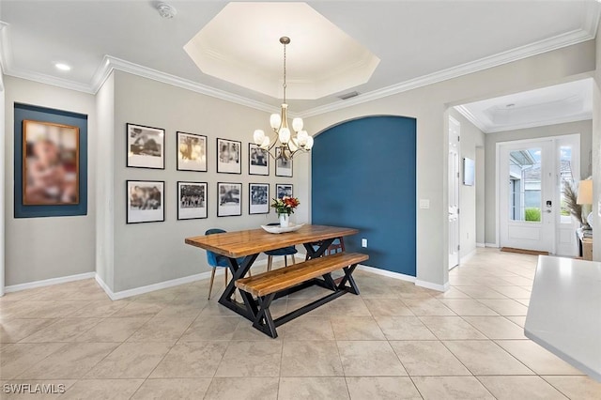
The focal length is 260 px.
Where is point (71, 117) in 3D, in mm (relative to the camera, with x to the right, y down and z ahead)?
(-3235, -1163, 3742)

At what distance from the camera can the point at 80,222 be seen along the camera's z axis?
3.80 meters

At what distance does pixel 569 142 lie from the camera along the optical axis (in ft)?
16.8

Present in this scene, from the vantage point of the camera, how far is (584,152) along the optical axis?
16.2 feet

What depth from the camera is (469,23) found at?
238 centimetres

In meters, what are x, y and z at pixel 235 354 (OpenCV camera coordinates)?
(-0.50, 1.19, 2.04)

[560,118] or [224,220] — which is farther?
[560,118]

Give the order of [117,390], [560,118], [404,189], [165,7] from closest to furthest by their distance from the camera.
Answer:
[117,390] < [165,7] < [404,189] < [560,118]

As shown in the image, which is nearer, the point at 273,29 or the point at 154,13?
the point at 154,13

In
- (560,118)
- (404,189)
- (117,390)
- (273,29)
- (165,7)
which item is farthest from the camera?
(560,118)

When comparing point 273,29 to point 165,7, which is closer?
point 165,7

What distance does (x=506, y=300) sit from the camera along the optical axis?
3.07 meters

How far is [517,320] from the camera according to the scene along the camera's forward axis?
8.42 ft

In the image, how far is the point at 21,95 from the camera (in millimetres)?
3326

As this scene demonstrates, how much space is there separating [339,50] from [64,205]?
4.27m

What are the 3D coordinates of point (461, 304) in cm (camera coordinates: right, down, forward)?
(181, 117, 297)

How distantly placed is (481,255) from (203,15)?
19.7 feet

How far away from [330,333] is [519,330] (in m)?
1.71

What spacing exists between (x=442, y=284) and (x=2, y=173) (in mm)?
5504

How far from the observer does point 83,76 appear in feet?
11.4

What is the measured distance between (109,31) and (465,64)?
3779 mm

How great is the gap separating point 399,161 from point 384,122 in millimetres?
672

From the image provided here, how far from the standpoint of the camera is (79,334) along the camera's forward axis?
2.31 meters
